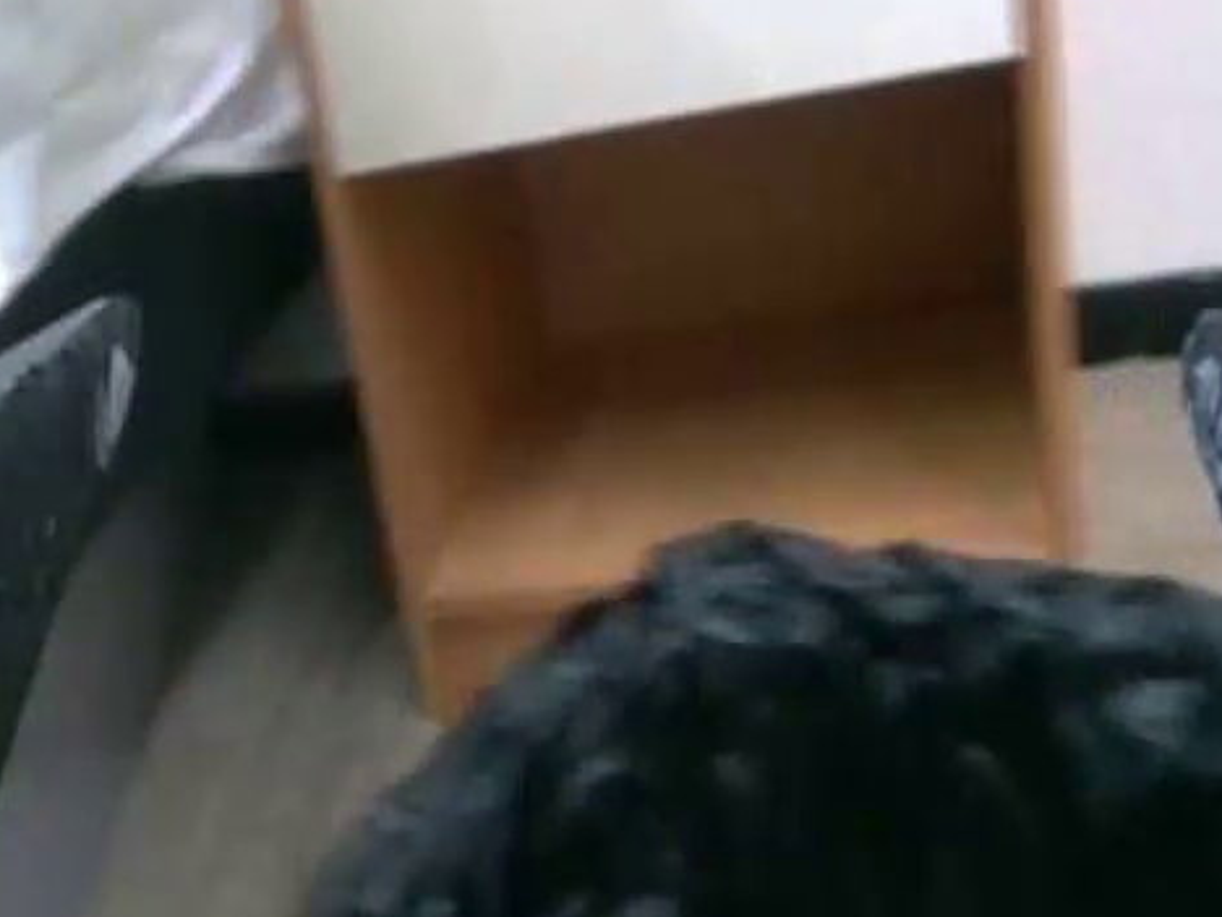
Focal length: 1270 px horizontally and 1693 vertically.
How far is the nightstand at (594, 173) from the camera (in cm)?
66.6
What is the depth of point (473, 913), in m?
0.291
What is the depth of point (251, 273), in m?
0.783
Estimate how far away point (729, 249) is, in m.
0.988
